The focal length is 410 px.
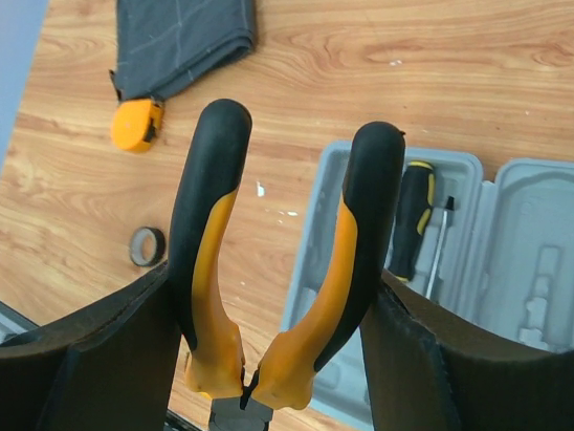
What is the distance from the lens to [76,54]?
567 mm

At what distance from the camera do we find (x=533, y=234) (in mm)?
260

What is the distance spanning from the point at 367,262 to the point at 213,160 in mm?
45

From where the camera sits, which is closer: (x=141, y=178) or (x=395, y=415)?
(x=395, y=415)

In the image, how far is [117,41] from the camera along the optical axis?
49.5cm

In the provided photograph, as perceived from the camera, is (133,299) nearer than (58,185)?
Yes

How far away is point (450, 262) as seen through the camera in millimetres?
270

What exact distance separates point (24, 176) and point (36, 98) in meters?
0.120

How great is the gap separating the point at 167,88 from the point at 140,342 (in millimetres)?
392

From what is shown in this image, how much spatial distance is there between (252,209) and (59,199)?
308mm

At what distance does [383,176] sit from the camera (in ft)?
0.296

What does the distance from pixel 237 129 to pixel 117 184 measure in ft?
1.428

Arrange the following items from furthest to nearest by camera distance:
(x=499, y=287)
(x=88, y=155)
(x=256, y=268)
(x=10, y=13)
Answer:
(x=10, y=13) → (x=88, y=155) → (x=256, y=268) → (x=499, y=287)

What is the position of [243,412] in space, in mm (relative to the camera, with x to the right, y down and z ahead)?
(-16, 73, 151)

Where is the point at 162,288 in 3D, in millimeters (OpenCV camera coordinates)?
(-35, 21, 114)

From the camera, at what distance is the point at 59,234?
521mm

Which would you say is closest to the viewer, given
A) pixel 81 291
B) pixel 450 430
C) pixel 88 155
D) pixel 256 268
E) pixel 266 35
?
pixel 450 430

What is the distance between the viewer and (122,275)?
45.2 centimetres

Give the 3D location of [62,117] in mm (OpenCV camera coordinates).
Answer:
(-310, -134, 559)

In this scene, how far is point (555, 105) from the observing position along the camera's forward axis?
271 millimetres

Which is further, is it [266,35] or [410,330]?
[266,35]

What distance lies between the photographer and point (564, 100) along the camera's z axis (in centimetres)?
26.9

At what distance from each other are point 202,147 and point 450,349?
0.204 ft
